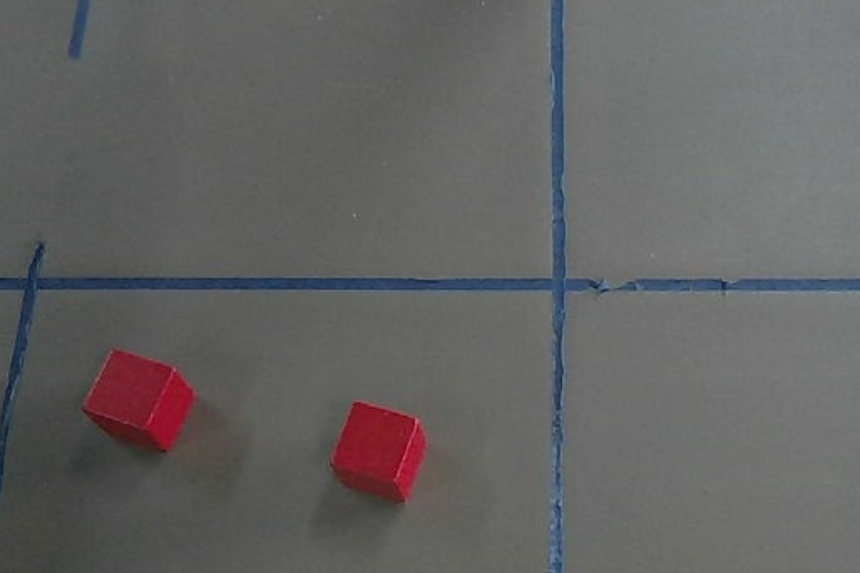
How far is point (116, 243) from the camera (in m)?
0.902
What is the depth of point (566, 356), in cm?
87.4
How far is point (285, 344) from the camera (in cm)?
88.2
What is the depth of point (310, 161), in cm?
93.3
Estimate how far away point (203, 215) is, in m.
0.918
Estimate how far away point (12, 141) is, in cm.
93.4
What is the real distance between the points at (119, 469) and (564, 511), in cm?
32.2
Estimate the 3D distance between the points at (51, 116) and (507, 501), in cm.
49.5
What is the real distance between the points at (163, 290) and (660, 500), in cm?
41.0
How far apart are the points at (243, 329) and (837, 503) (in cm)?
46.0
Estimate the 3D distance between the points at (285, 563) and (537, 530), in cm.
17.8
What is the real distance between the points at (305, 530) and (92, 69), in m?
0.443
